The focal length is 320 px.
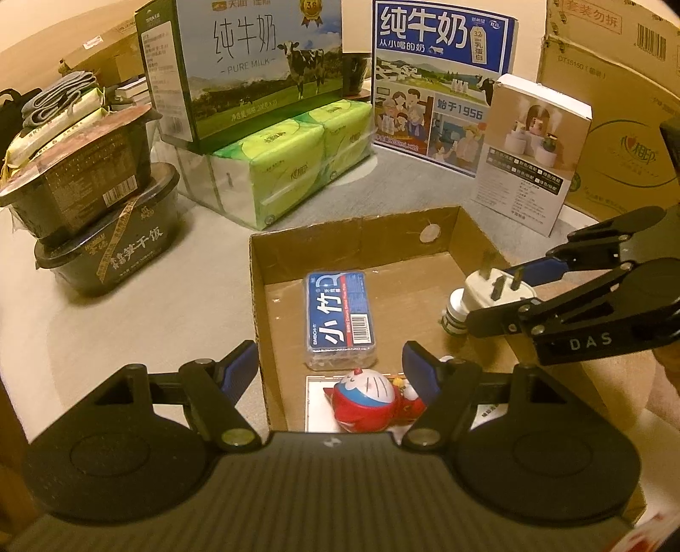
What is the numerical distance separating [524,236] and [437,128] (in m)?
0.226

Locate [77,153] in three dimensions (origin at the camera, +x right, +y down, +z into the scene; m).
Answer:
(-0.237, -0.107, 0.209)

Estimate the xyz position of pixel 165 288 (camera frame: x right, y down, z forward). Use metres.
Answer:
(-0.182, 0.022, 0.312)

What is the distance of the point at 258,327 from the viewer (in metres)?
0.211

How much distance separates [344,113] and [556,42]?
0.358 metres

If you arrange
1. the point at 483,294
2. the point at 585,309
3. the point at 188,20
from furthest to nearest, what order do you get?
the point at 188,20 > the point at 483,294 > the point at 585,309

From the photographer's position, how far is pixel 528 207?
36.5 cm

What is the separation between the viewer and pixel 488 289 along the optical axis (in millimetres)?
196

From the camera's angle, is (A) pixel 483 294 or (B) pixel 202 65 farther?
(B) pixel 202 65

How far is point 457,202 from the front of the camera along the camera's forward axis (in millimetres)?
418

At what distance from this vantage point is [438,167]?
1.606ft

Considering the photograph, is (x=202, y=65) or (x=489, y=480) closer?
(x=489, y=480)

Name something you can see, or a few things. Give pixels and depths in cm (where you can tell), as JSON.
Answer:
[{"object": "white product box", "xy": [531, 153], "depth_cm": 32.1}, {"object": "small white-capped jar", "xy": [453, 316], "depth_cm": 25.3}, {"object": "cardboard tray", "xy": [259, 297]}, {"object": "blue milk carton", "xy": [442, 81], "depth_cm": 40.2}, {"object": "blue-labelled clear box", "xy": [340, 312]}]

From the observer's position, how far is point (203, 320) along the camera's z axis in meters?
0.284

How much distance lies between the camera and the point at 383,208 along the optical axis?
0.406 metres

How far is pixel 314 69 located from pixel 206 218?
26.2 centimetres

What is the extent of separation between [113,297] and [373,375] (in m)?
0.301

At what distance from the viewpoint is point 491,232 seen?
1.220ft
